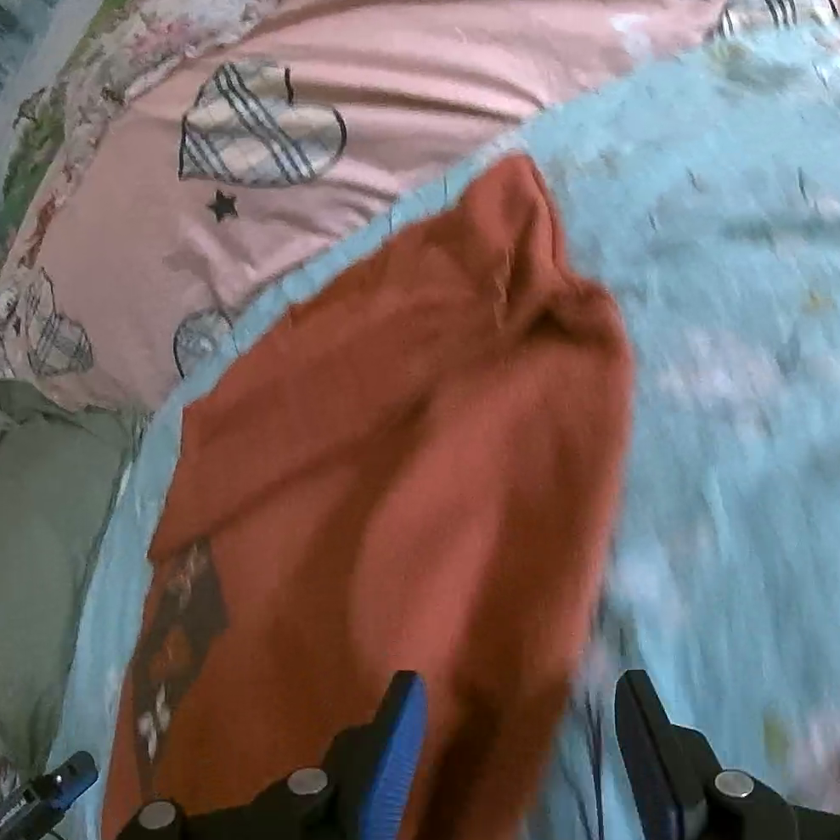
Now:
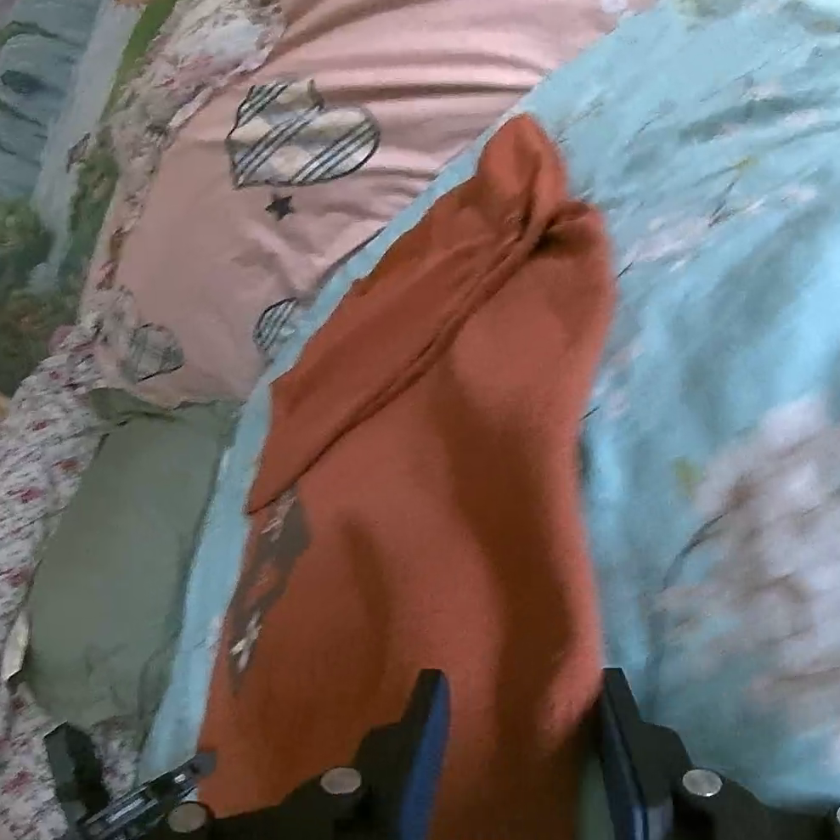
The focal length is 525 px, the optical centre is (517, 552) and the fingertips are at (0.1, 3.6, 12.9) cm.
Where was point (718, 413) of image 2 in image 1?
[813, 661]
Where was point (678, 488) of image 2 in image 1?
[763, 745]
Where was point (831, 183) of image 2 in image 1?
out of view
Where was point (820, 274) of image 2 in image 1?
out of view
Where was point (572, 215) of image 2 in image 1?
[584, 298]
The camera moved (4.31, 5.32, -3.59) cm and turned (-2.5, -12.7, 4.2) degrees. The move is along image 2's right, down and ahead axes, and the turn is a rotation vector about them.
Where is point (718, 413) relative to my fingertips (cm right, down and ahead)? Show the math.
In image 1: (813, 661)
Lens distortion: too large to triangulate
Depth by eye ≈ 12.9 cm
Right of the camera ≈ 5.3 cm
Down from the camera ≈ -3.7 cm
From the fingertips = (right, down, depth) − fingertips = (5.3, -3.7, 12.9) − (0.1, 3.6, 12.9) = (5.2, -7.3, 0.0) cm
Would the fingertips close on that exact spot? no
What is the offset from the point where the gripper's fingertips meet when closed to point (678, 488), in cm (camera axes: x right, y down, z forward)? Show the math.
In image 1: (763, 745)
Lens distortion: too large to triangulate
Depth by eye ≈ 13.1 cm
Right of the camera ≈ 4.2 cm
Down from the camera ≈ -1.7 cm
From the fingertips = (right, down, depth) − fingertips = (4.2, -1.7, 13.1) − (0.1, 3.6, 12.9) = (4.1, -5.3, 0.2) cm
Would the fingertips close on that exact spot? no
